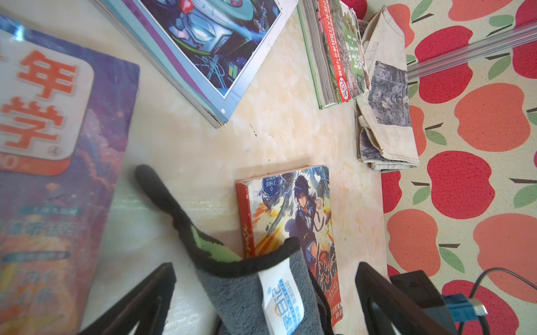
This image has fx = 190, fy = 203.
**Tell me the along-axis distance from the gripper's tips to the blue-and-white book at (205, 41).
1) 21.3cm
2) 11.9cm**
2

**I need to line up with the grey cloth at (241, 314). How far sideways in centimetres?**
Left: 1.4cm

**For this image, determine the depth of the grey cloth at (241, 314).
1) 33.9cm
2) 60.6cm
3) 10.6cm
4) 19.0cm**
3

**Side offset from my fingertips to the blue-and-white book at (205, 41)?
1) right: 4.9cm
2) left: 4.9cm**
2

**Homework: given the wrist camera view, must the robot's hand move up or down to point directly at the grey cloth at (241, 314)?
1) up
2) down**
2

